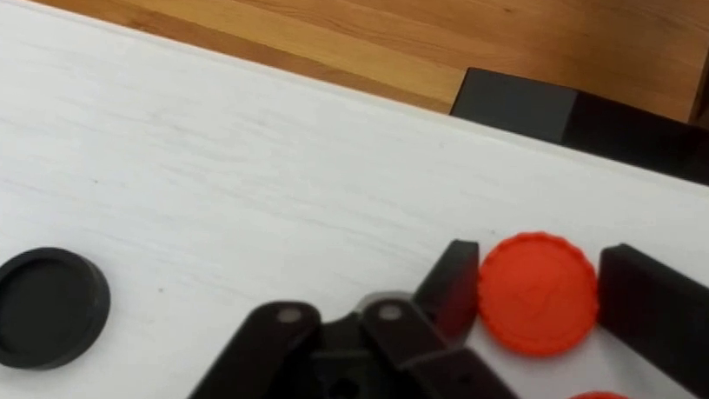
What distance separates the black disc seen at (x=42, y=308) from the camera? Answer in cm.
about 17.4 centimeters
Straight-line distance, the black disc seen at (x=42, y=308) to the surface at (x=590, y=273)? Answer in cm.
about 14.1 centimeters
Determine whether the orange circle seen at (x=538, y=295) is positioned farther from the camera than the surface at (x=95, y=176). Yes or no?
no
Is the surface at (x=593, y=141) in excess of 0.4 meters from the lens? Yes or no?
yes
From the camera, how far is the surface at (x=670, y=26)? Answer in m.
about 0.894 meters
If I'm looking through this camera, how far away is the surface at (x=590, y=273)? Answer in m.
about 0.157 meters
